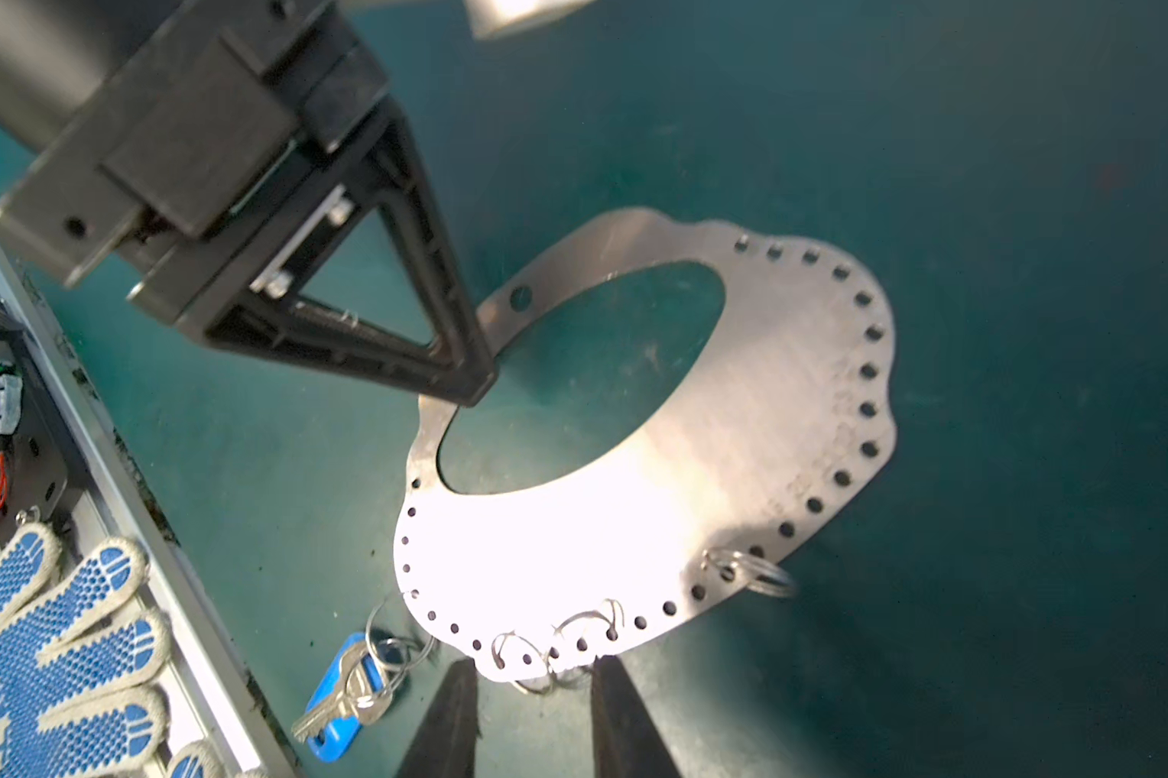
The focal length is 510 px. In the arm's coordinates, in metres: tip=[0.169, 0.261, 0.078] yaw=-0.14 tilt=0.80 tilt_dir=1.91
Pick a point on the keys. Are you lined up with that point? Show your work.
Keys: at (338, 707)
Spot straight below the gripper: (616, 616)
Gap right in the image ≈ -0.103 m
Gap up in the image ≈ -0.036 m
Image right, in the arm's axes = (cos(yaw), sin(yaw)) = (cos(-0.14), sin(-0.14)) = (0.990, -0.140)
Image up, in the arm's axes = (-sin(yaw), cos(yaw)) = (0.140, 0.990)
Move = gap right × image right + gap up × image up = -0.103 × (0.990, -0.140) + (-0.036) × (0.140, 0.990) = (-0.107, -0.021) m
New position = tip + move = (0.169, 0.261) + (-0.107, -0.021) = (0.062, 0.240) m
Distance to move = √((-0.107)² + (-0.021)²) = 0.109 m
Lined up (within 0.02 m)? 0.109 ≥ 0.02, so no
